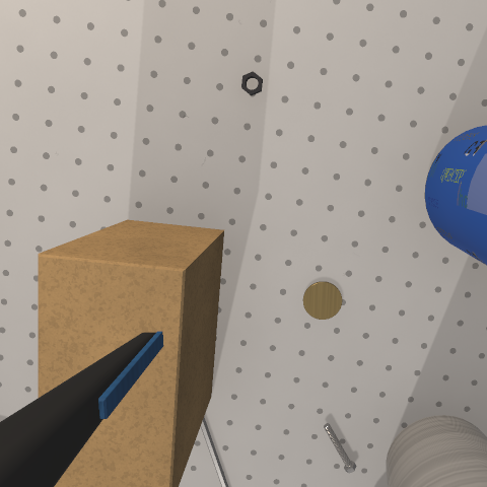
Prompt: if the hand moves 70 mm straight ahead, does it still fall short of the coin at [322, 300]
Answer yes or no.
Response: Yes.

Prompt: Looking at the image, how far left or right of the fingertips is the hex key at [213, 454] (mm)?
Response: From here, 65 mm to the left.

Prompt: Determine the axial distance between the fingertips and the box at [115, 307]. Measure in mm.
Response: Roughly 34 mm ahead of the tips.

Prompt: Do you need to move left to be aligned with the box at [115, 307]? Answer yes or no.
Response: Yes.

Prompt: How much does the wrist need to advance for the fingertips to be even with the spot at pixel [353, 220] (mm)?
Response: The spot at pixel [353, 220]: 123 mm.

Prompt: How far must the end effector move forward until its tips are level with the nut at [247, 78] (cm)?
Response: About 11.7 cm.

